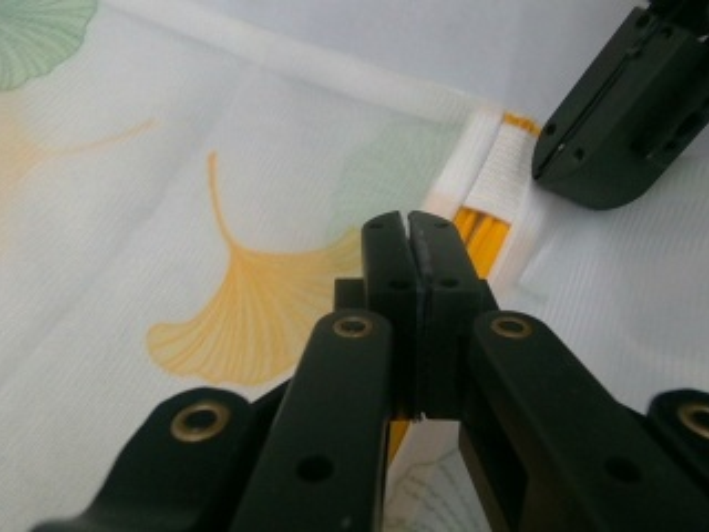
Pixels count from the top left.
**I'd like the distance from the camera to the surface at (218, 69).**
14.0 centimetres

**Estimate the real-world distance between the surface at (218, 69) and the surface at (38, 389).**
9.4 centimetres

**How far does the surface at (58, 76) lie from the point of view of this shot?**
13.9 centimetres

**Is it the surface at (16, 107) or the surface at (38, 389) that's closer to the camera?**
the surface at (38, 389)

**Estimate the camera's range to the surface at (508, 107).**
13.1 centimetres

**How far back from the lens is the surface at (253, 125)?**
13.2 centimetres

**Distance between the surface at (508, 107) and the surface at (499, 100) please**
0.3 centimetres

